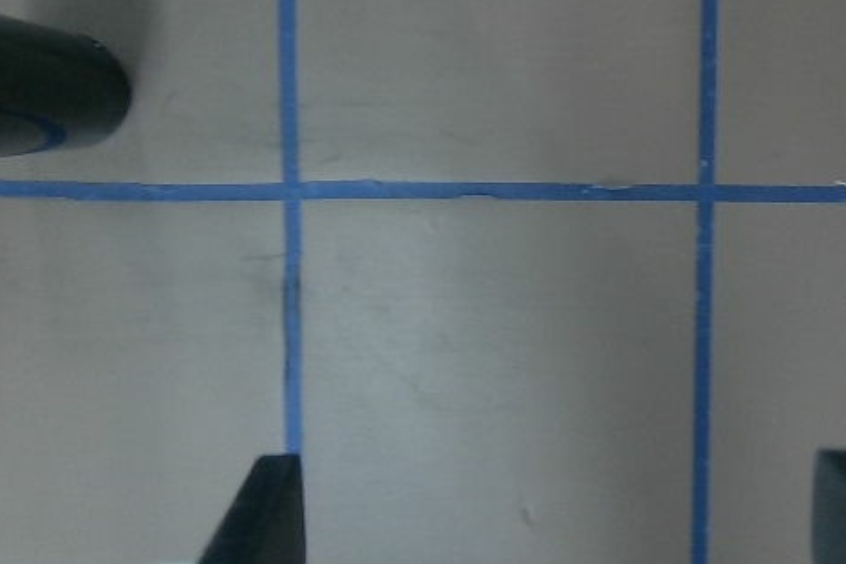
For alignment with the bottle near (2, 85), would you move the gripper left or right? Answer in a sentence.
It's left for the bottle near (2, 85).

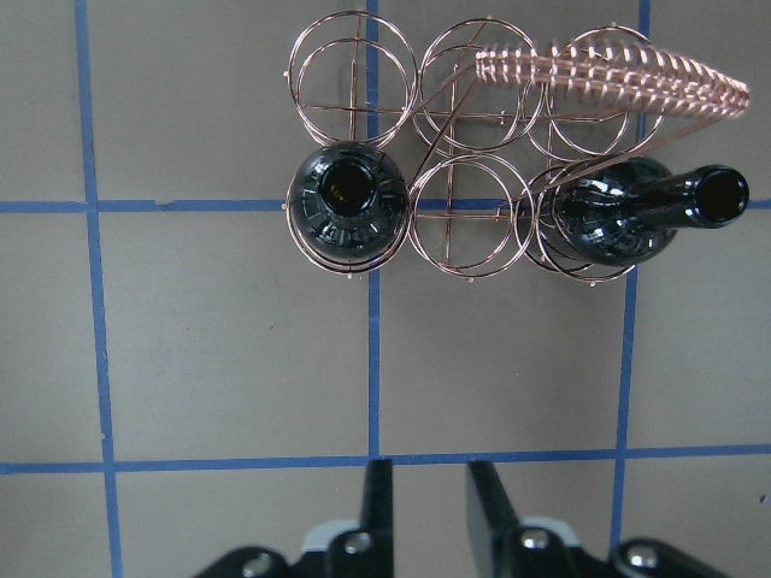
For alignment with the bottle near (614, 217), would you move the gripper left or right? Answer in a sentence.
It's right for the bottle near (614, 217).

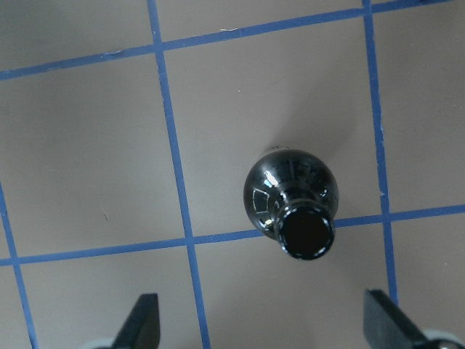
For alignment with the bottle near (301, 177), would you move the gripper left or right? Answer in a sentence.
It's right for the bottle near (301, 177).

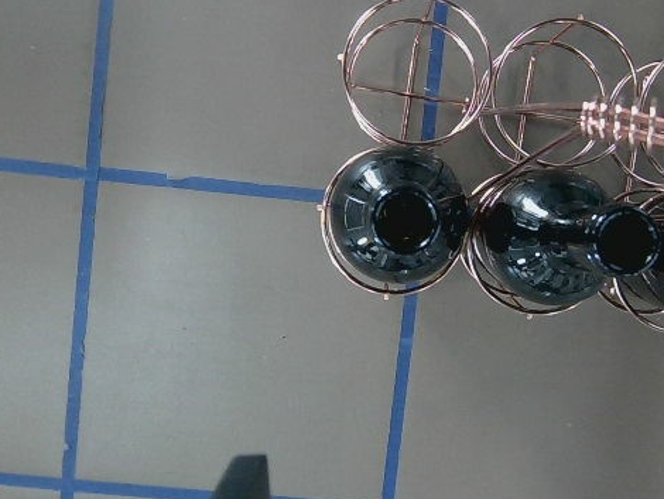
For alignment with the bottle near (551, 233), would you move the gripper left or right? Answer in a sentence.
It's right for the bottle near (551, 233).

